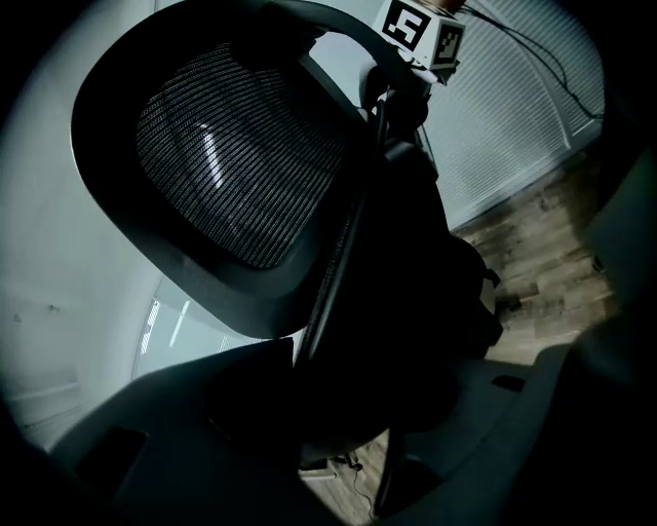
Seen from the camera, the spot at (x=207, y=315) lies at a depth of 55.4 in.
